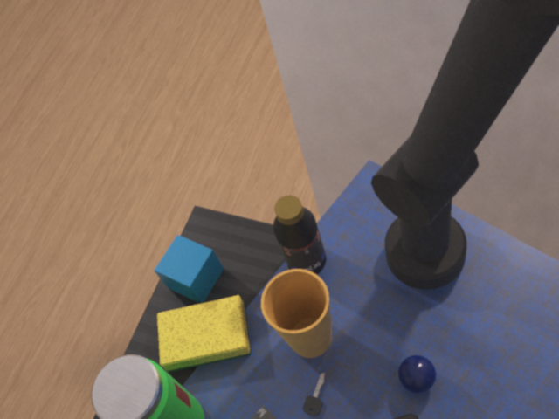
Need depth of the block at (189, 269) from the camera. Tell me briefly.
About 80.8 cm from the camera.
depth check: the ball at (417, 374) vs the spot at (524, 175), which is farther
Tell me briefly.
The farther one is the spot at (524, 175).
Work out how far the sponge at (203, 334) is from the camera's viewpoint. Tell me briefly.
The camera is 78.8 cm from the sponge at (203, 334).
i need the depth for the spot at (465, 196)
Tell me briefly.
Depth: 125.2 cm.
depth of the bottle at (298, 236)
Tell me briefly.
Estimated at 74.8 cm.
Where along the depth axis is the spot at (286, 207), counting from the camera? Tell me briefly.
About 73.3 cm from the camera.
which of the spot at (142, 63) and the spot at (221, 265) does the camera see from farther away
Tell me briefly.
The spot at (142, 63) is deeper.
